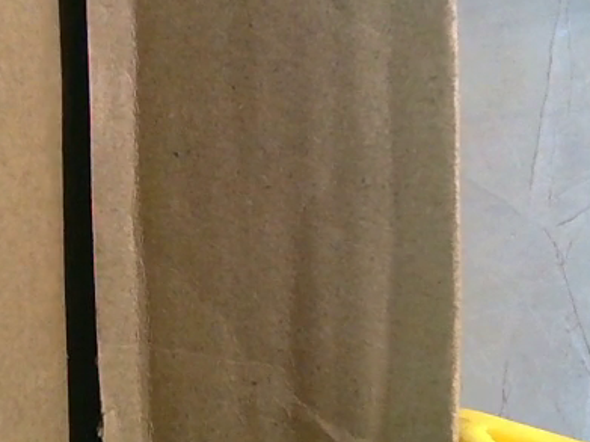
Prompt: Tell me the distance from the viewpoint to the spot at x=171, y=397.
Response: 2.9 in.

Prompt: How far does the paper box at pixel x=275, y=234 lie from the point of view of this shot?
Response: 2.9 in.

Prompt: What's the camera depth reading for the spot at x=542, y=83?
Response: 9.0 in.

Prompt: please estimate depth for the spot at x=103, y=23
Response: 2.8 in.

